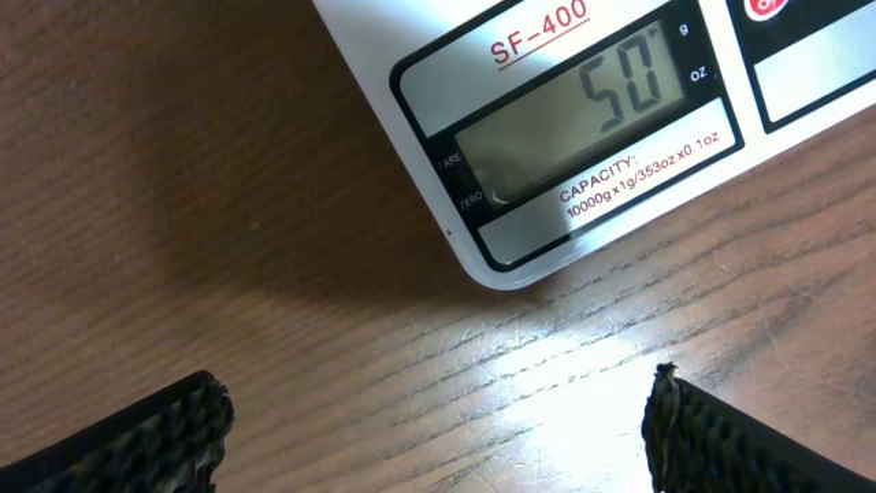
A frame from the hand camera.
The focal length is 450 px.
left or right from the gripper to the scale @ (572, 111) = Right
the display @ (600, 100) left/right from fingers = Right 3.8cm
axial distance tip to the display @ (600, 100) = 3.6cm
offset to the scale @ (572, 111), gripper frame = Right 3.2cm, up 5.5cm, forward 3.5cm
